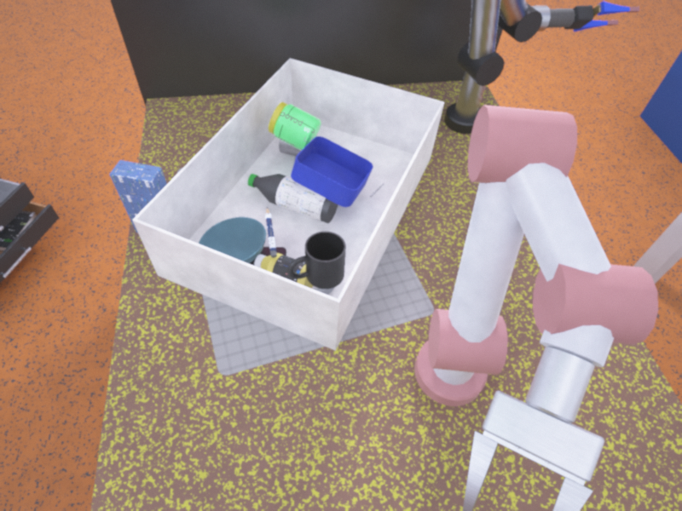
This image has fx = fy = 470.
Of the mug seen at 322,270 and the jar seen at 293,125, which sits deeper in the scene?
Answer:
The jar
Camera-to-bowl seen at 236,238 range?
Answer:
101.3 cm
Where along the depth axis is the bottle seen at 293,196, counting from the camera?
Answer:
103.8 cm
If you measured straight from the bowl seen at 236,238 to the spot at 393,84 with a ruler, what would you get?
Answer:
73.9 cm
